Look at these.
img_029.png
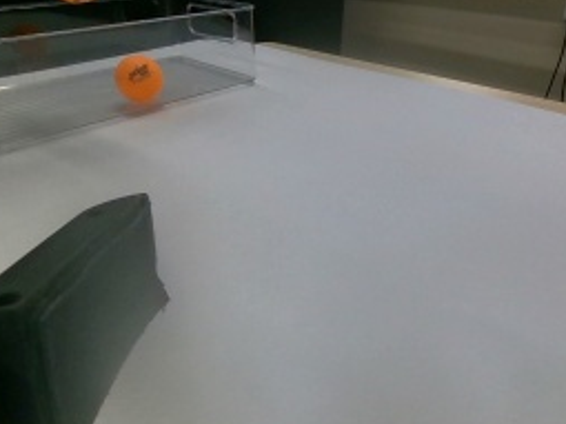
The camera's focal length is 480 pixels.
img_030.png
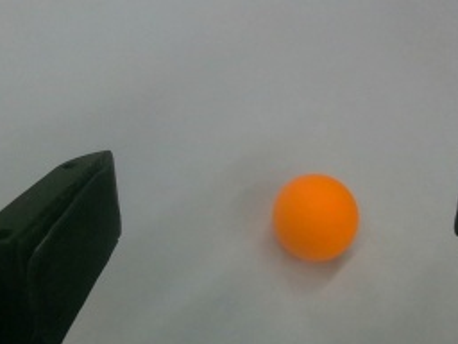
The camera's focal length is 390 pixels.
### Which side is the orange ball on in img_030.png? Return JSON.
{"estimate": "right"}

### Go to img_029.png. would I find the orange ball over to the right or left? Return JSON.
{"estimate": "left"}

